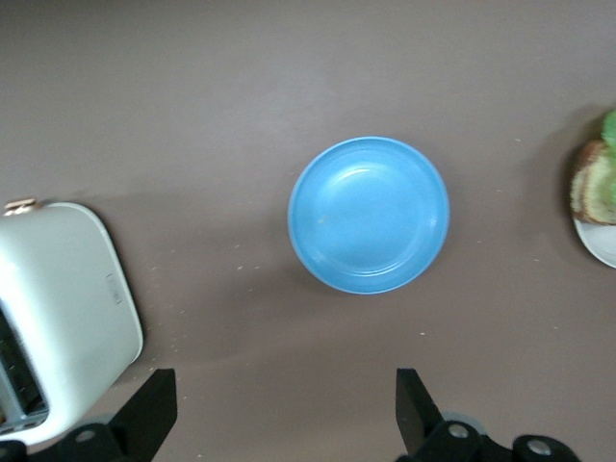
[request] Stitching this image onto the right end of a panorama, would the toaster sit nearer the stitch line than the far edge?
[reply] yes
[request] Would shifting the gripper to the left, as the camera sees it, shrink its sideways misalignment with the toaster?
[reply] yes
